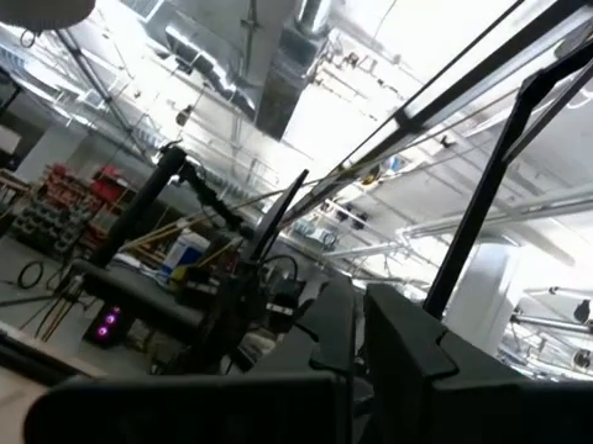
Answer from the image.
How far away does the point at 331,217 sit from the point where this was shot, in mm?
5148 millimeters
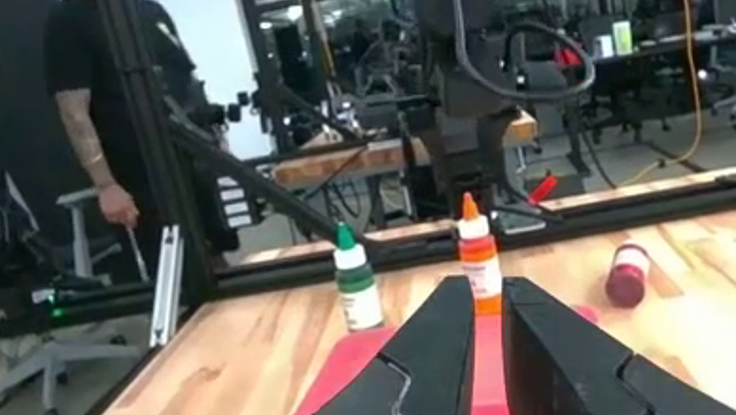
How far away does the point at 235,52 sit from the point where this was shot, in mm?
3659 millimeters
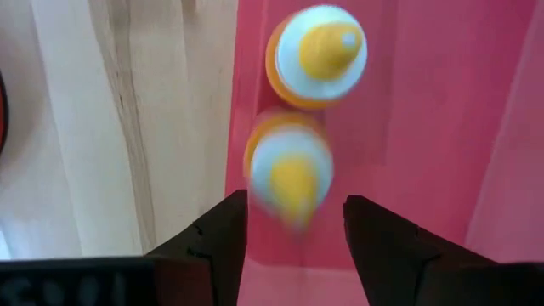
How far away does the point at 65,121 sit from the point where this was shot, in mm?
178 millimeters
